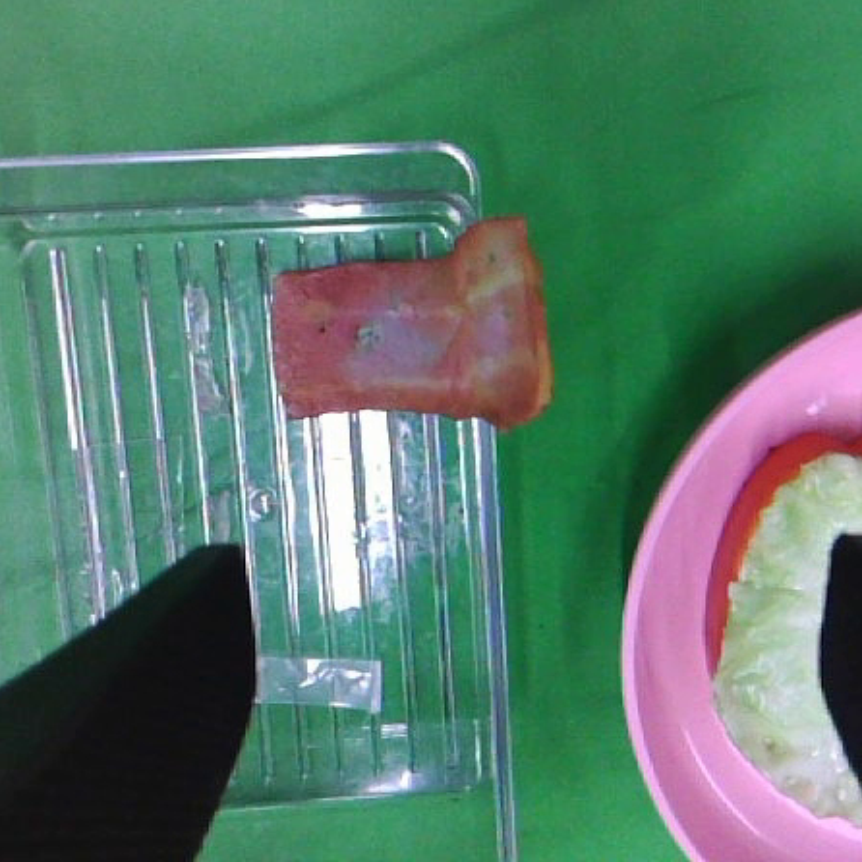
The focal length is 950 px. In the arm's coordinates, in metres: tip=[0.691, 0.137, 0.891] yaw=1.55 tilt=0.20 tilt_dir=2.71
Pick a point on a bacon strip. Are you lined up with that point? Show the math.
Bacon strip: at (430, 358)
Spot straight below the gripper: (495, 429)
Offset right in the picture ≈ -0.015 m
Offset up in the picture ≈ 0.003 m
Picture right, in the arm's axes = (cos(yaw), sin(yaw)) = (cos(1.55), sin(1.55)) = (0.021, 1.000)
Picture up, in the arm's axes = (-sin(yaw), cos(yaw)) = (-1.000, 0.021)
Move = offset right × picture right + offset up × picture up = -0.015 × (0.021, 1.000) + 0.003 × (-1.000, 0.021) = (-0.003, -0.015) m
Target = tip + move = (0.691, 0.137) + (-0.003, -0.015) = (0.688, 0.122) m
Distance to move = √((-0.003)² + (-0.015)²) = 0.015 m
Lined up (within 0.02 m)? 0.015 < 0.02, so yes
